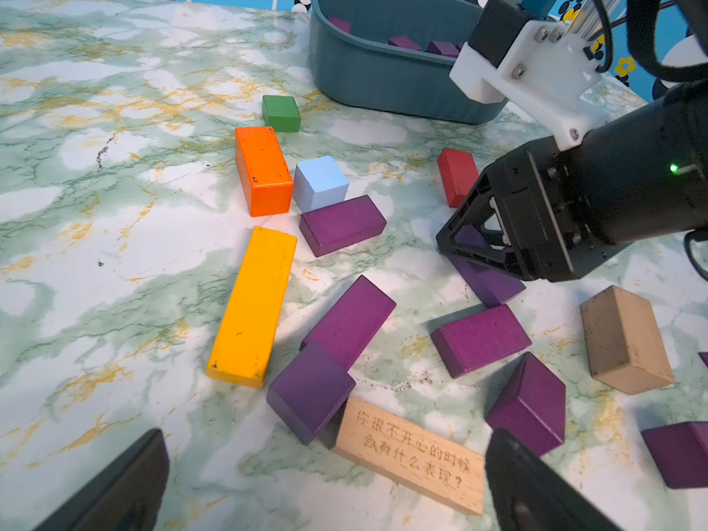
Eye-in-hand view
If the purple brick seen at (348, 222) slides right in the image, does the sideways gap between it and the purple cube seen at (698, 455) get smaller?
yes
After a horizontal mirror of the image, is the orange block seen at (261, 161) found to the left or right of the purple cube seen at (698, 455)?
right
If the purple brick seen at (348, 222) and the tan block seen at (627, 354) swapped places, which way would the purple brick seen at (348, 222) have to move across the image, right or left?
right
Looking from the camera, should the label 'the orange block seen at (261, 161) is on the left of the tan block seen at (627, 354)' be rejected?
no
